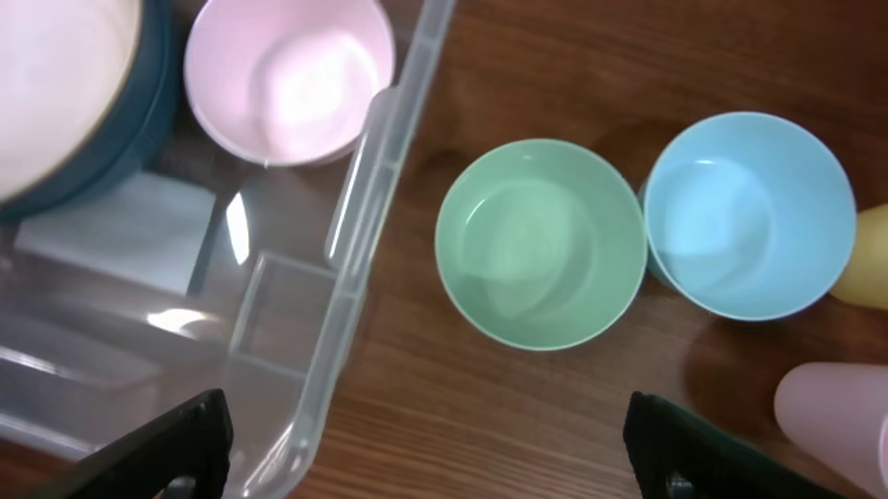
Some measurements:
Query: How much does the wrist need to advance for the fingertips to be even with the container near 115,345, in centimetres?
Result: 16.6
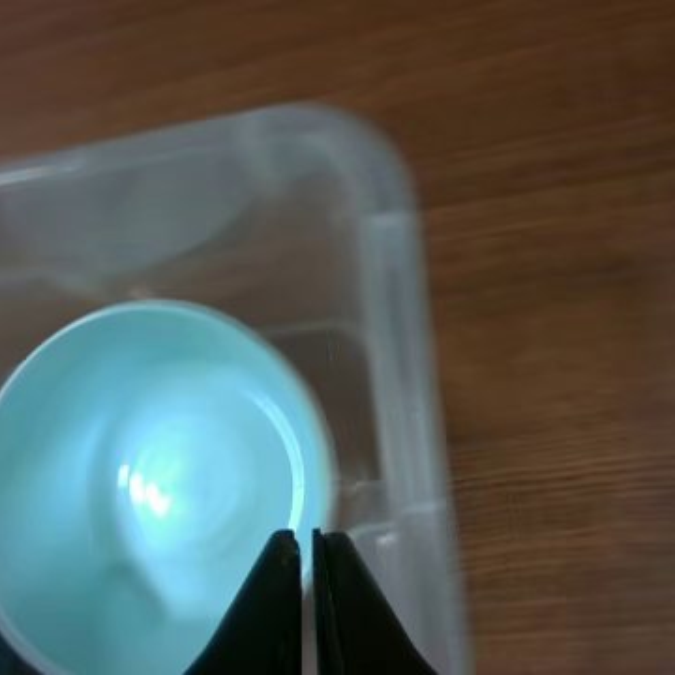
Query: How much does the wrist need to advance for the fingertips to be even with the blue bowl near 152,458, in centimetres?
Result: 12.1
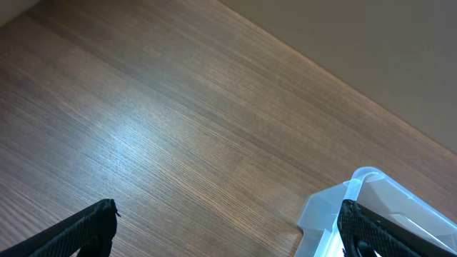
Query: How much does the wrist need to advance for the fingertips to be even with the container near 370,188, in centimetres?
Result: 17.1
